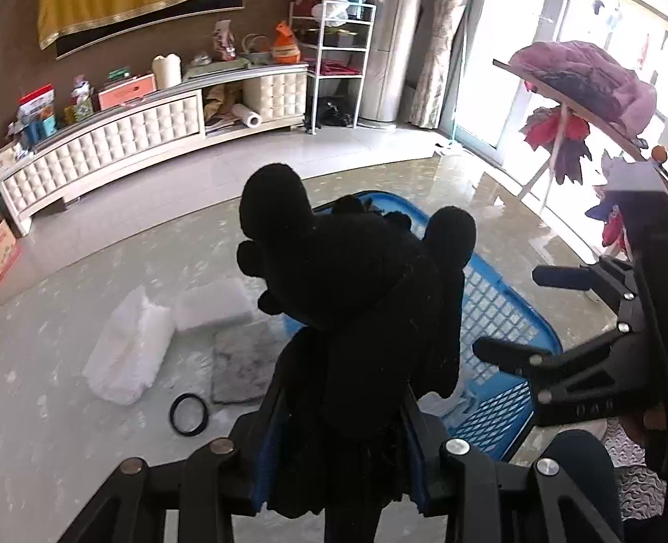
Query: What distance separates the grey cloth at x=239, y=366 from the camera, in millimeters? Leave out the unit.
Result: 326
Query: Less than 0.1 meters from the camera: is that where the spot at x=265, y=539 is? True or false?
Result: false
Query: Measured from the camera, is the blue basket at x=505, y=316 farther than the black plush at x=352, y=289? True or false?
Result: true
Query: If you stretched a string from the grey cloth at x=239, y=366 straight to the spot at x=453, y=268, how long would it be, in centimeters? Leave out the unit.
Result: 28.6
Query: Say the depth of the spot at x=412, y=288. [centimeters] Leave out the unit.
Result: 9.2
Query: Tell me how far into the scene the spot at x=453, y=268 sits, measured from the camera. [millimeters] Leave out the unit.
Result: 107
